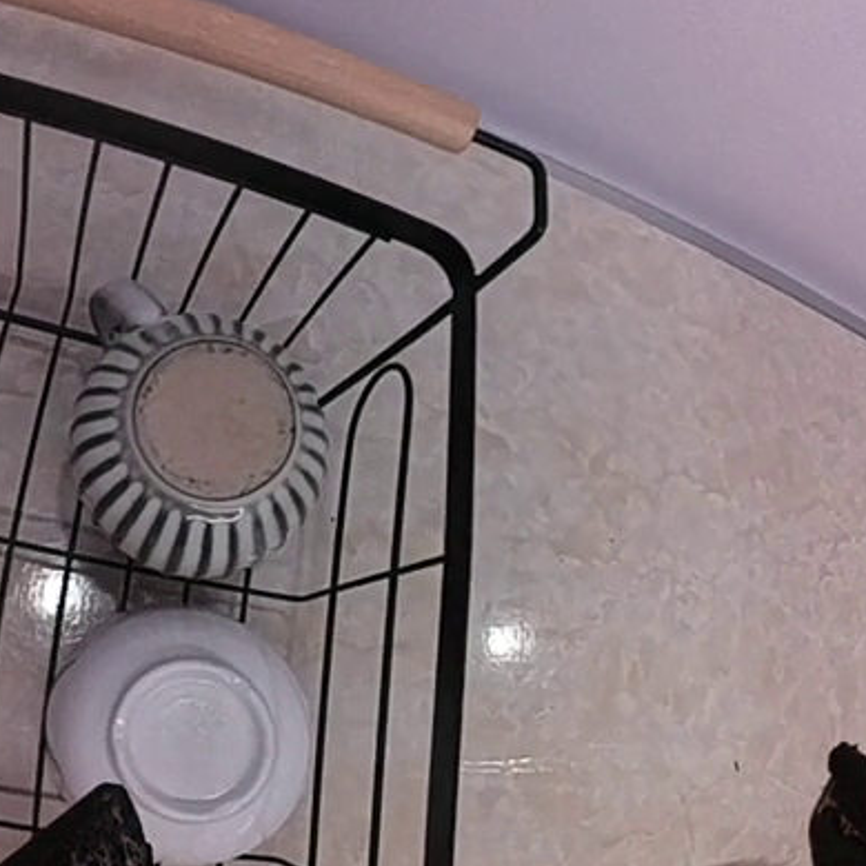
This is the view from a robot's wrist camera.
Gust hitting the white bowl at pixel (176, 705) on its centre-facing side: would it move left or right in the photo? Left.
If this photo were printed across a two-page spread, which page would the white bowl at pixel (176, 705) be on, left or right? Left.
